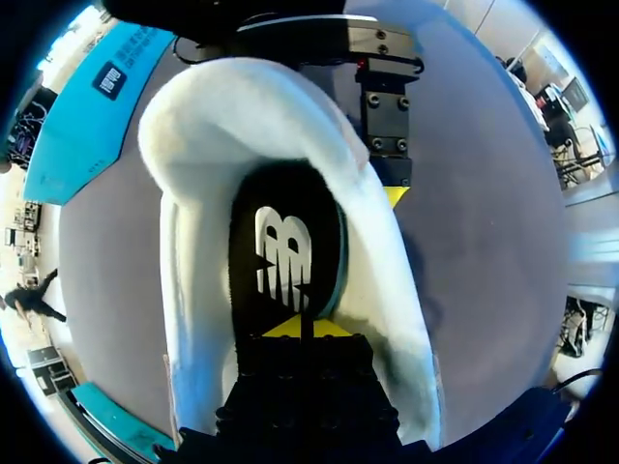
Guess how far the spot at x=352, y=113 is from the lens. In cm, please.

Somewhere near 14.3 cm.

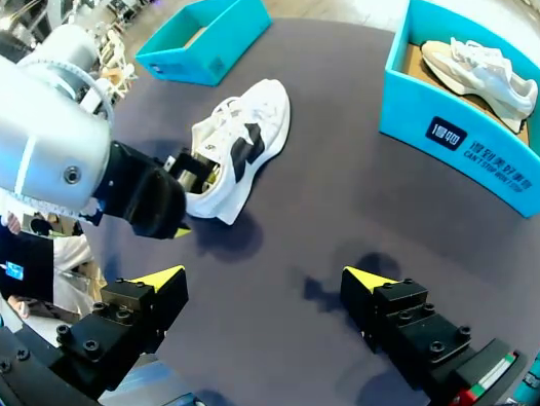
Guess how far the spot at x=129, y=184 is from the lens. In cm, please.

Somewhere near 18.3 cm.

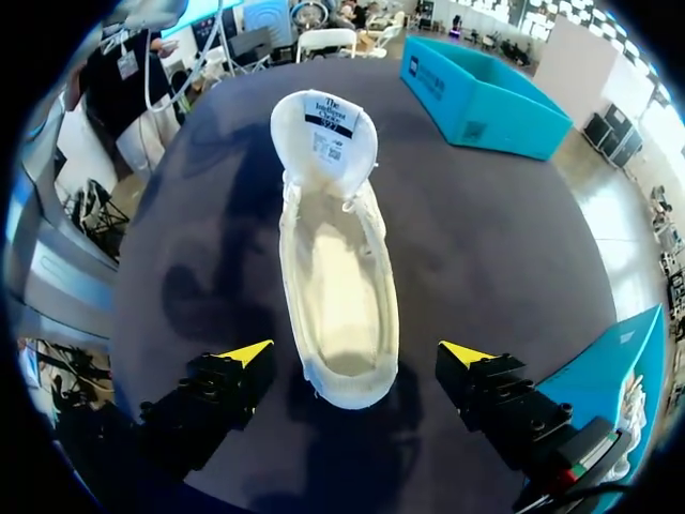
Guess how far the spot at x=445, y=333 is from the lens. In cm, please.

Somewhere near 22.2 cm.

